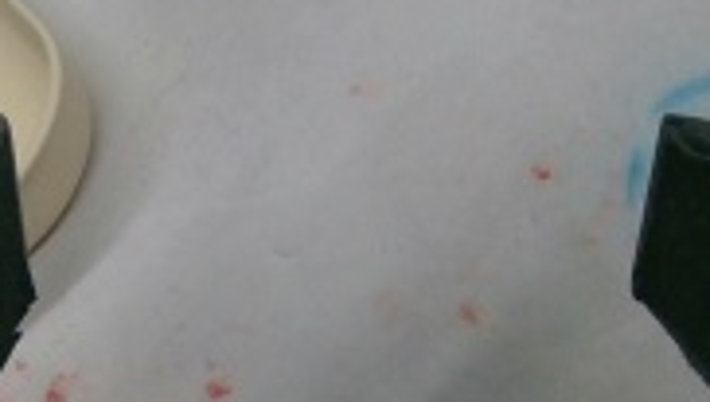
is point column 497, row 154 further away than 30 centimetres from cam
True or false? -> false
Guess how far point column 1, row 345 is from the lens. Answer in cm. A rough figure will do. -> Somewhere near 9 centimetres.
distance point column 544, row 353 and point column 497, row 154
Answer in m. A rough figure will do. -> Best guess: 0.04 metres.
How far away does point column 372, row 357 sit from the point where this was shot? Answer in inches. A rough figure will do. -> Its depth is about 6 inches.
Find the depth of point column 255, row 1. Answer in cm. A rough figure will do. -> Its depth is about 19 centimetres.
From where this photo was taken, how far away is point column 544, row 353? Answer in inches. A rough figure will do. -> 5 inches, roughly.
